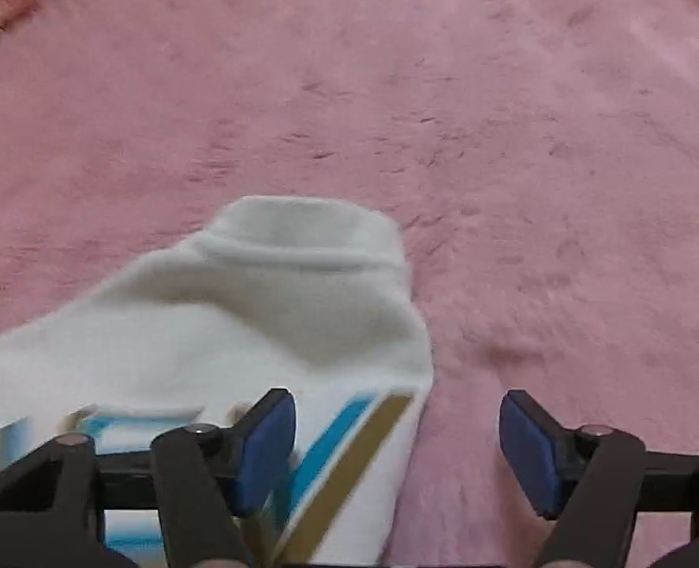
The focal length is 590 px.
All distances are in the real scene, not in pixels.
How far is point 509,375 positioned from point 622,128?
16.9 centimetres

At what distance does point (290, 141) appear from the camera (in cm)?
35.8

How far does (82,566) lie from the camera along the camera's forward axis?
5.8 centimetres

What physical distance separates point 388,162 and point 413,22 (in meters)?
0.20

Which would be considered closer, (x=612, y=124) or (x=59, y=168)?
(x=612, y=124)

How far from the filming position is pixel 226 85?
45.3cm

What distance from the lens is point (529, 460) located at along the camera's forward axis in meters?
0.11

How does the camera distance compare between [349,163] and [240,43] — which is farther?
[240,43]

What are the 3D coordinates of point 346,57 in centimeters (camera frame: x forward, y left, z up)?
(42.9, 0.4, 17.3)

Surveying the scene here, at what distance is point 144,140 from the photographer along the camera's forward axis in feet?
1.38

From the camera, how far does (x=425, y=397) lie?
0.578ft

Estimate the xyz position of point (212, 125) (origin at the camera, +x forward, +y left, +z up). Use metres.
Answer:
(0.407, 0.099, 0.113)

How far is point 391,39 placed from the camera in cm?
43.2

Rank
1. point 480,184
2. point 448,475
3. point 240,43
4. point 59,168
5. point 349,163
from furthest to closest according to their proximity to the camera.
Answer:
1. point 240,43
2. point 59,168
3. point 349,163
4. point 480,184
5. point 448,475

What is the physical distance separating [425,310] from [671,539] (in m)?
0.12

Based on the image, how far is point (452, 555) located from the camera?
14.2cm

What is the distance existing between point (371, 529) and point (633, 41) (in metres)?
0.36

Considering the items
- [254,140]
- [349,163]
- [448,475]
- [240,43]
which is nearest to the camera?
[448,475]

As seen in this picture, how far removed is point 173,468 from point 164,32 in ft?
2.19

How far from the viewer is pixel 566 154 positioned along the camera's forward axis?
0.900ft

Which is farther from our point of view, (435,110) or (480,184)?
(435,110)

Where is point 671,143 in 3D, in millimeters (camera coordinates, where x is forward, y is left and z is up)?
(259, -161, 71)

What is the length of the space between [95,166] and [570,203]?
341 millimetres
